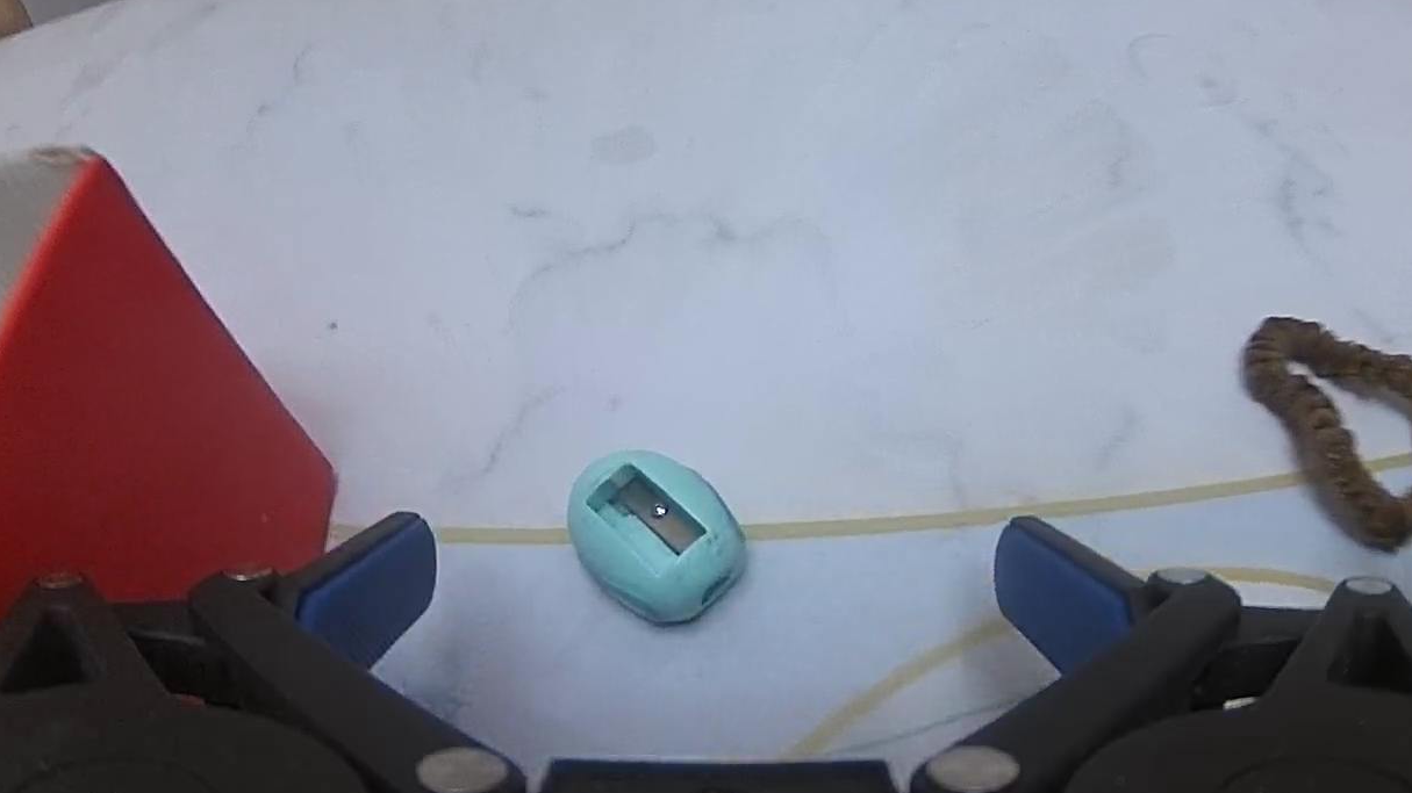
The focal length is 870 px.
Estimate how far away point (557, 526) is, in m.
0.191
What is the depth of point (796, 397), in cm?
21.0
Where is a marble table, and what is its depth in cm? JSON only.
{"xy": [797, 134], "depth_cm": 26.8}
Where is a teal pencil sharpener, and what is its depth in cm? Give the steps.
Pixel: (653, 538)
Edge pixels: (589, 464), (715, 604)
Size in pixels = sqrt((715 - 589)^2 + (604 - 464)^2) = 188 px
True size ≈ 3.9 cm
Distance = focal length * true size / size in pixels = 870 * 3.9 / 188 = 18.0 cm
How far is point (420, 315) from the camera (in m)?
0.232
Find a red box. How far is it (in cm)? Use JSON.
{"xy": [100, 410], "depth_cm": 11.2}
